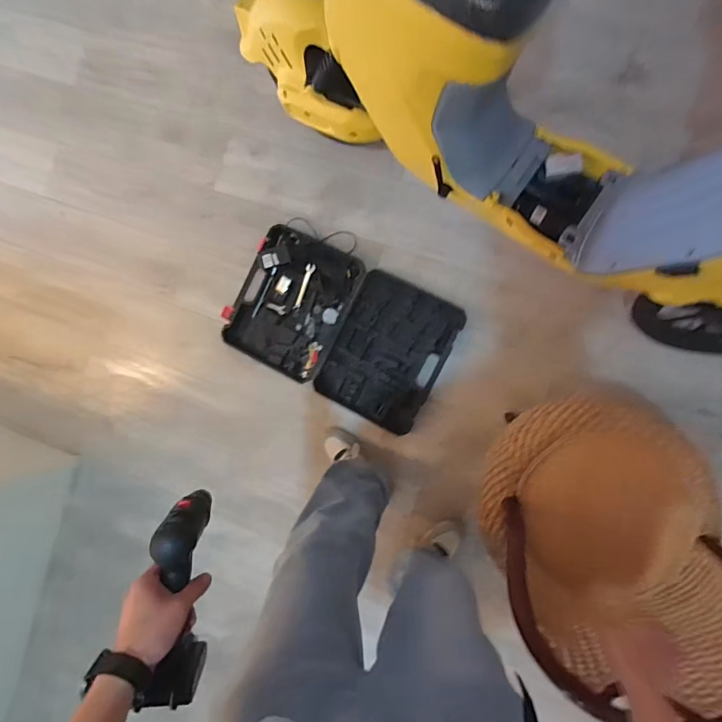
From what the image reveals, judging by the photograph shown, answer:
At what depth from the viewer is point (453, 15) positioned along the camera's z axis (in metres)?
0.65

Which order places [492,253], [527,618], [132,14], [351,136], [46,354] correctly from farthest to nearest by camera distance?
[132,14]
[46,354]
[492,253]
[351,136]
[527,618]

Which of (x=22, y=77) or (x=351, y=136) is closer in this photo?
(x=351, y=136)

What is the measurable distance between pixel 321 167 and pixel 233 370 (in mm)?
727

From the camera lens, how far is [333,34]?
0.82 m

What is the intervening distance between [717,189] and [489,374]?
67.3 centimetres

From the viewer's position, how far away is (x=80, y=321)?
1.41 meters

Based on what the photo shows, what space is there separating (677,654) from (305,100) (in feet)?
4.62

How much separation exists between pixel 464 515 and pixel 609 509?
1.440 feet

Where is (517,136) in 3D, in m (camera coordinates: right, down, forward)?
(0.354, -0.507, 0.959)

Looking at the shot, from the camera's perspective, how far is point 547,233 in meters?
0.96

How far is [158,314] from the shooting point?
1.45 meters

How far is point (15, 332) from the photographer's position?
55.57 inches

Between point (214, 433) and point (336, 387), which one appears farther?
point (214, 433)

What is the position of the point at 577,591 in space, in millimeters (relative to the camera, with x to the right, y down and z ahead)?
(466, 496, 902)

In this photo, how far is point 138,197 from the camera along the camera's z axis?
4.836 feet

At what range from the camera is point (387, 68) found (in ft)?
2.68

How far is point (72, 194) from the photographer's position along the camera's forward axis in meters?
1.46

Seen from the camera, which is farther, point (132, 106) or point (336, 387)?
point (132, 106)

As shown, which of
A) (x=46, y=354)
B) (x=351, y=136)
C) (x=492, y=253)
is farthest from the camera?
(x=46, y=354)

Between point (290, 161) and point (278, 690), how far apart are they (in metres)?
1.27

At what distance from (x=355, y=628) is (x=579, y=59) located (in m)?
1.64

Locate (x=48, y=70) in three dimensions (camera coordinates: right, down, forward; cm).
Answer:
(-104.1, -96.7, 141.0)
